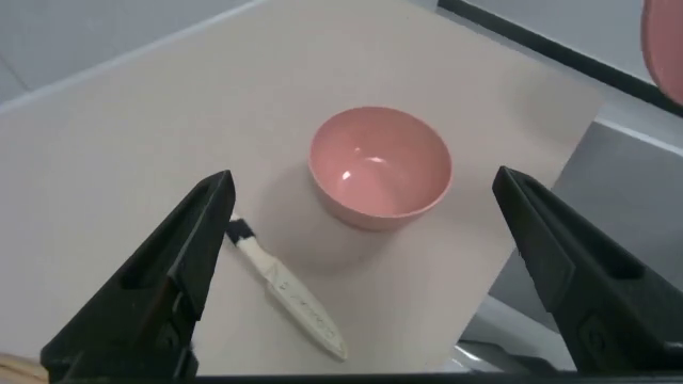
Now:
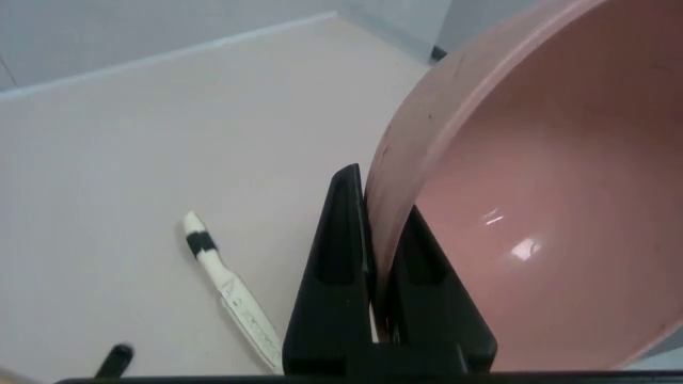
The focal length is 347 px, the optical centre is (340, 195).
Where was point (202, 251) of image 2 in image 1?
[241, 239]
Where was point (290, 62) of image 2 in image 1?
[296, 26]
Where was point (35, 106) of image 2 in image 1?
[48, 109]
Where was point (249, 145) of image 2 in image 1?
[268, 122]
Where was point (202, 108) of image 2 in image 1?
[213, 89]
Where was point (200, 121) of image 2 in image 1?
[214, 103]
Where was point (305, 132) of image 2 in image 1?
[323, 101]
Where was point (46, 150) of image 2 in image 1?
[68, 154]
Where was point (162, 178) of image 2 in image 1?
[187, 168]
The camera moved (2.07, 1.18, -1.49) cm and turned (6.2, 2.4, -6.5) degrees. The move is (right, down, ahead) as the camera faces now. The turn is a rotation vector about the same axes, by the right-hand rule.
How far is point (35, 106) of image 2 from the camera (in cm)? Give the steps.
Same point in image 1: (48, 109)
Lens distortion: small
With the camera's turn undone = (48, 109) rotated by (-6.2, -2.4, 6.5) degrees = (40, 112)
Disparity in y = 112 - 106 = 6 px, too small to triangulate
Depth by eye ~ 46.7 cm
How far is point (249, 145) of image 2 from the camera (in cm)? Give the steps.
Same point in image 1: (268, 122)
Lens distortion: small
With the camera's turn undone = (268, 122) rotated by (-6.2, -2.4, 6.5) degrees = (261, 152)
Disparity in x = 261 - 249 = 12 px
Pixels from centre = 261 - 340 = -79 px
Depth = (focal length * move right - pixels from centre * move ahead) / disparity = (347 * 2.07 - (-79) * (-1.49)) / 12 = (718.29 - 117.71) / 12 = 600.58 / 12 = 50.0 cm
